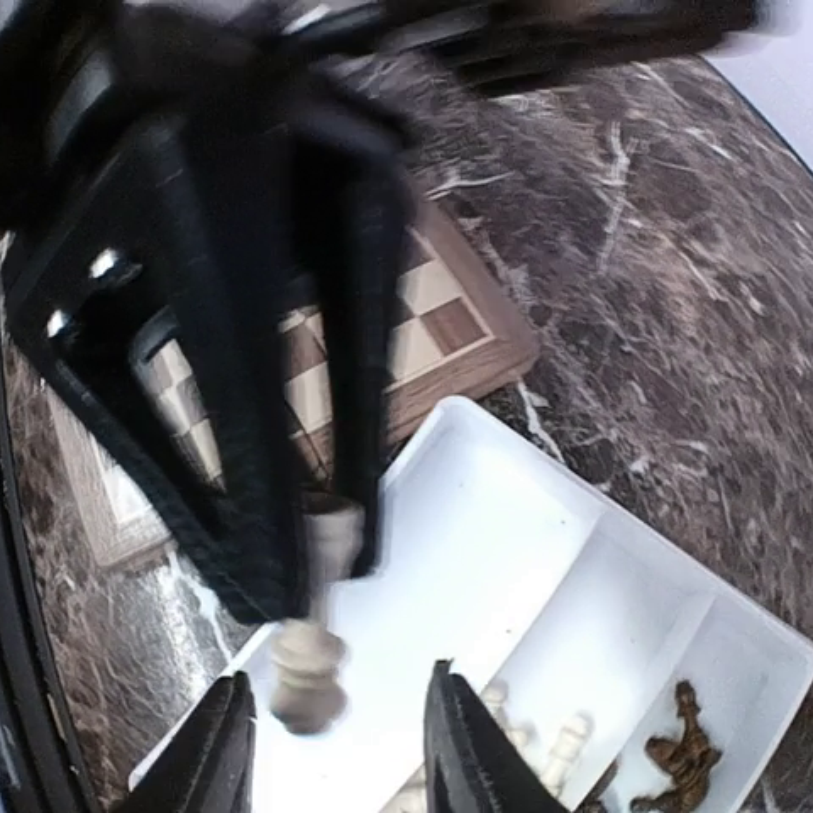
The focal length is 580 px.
How far the fingers are from the white tray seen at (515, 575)?
23.1 centimeters.
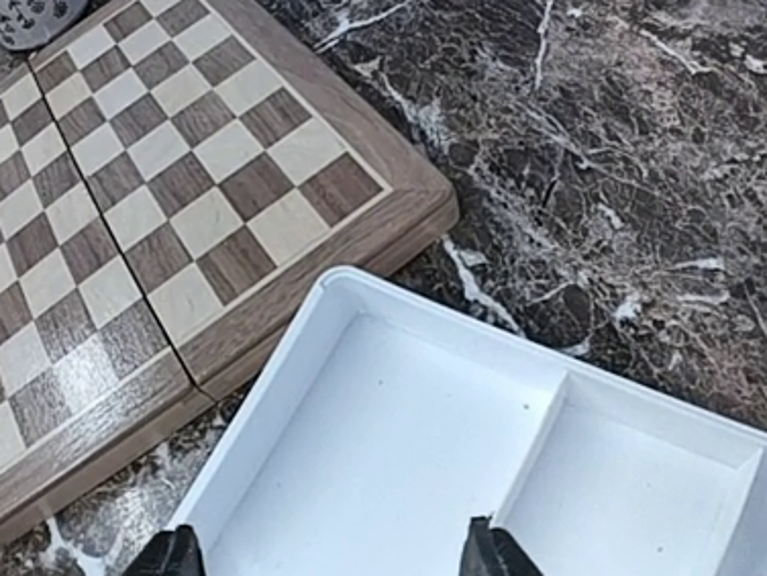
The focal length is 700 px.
How far the fingers are from the board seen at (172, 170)?
28.5 centimeters.
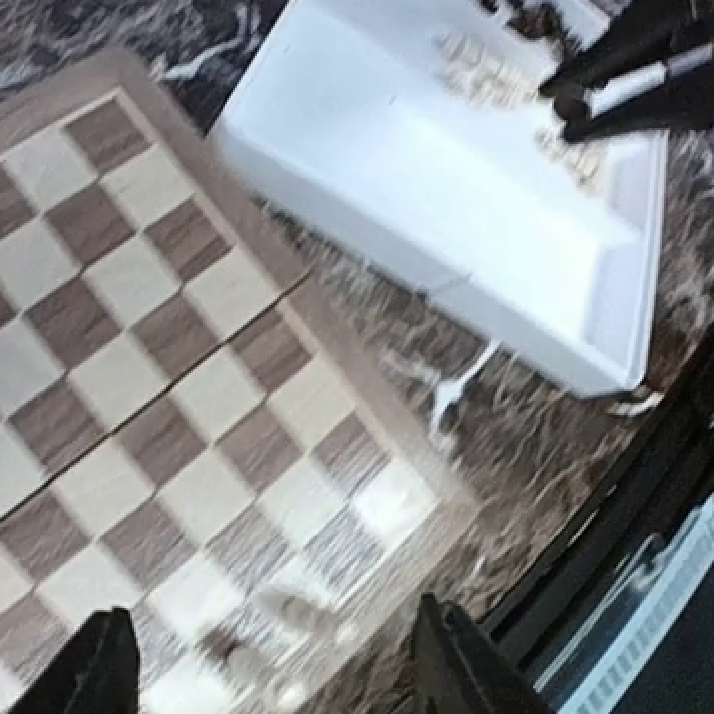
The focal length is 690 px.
How far the fingers are from the white plastic tray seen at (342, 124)?
30.9 centimeters.
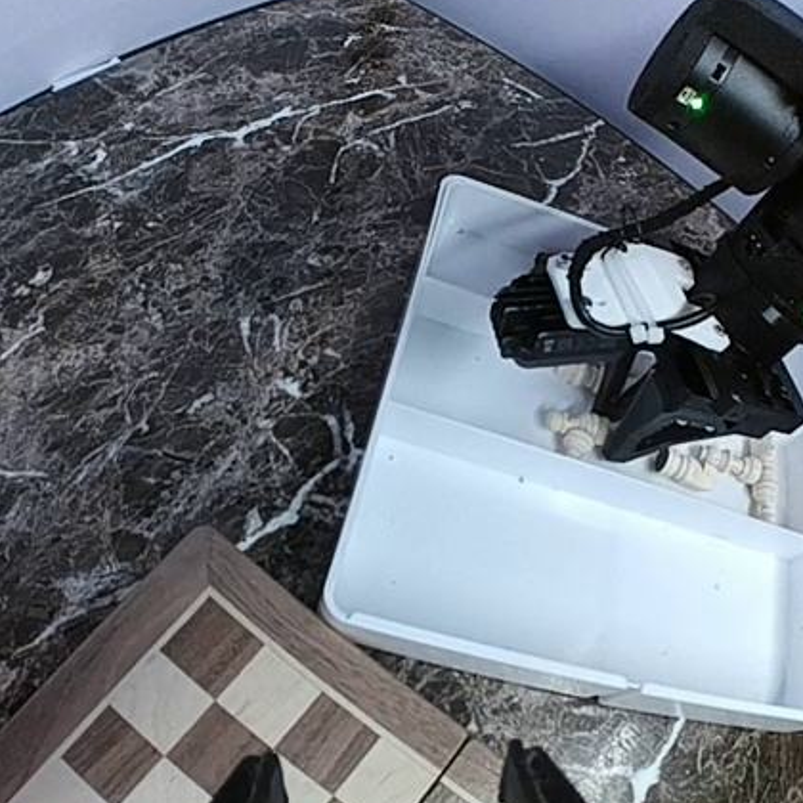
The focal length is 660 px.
How far the fingers are from the white plastic tray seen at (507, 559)?
22.3 centimeters.
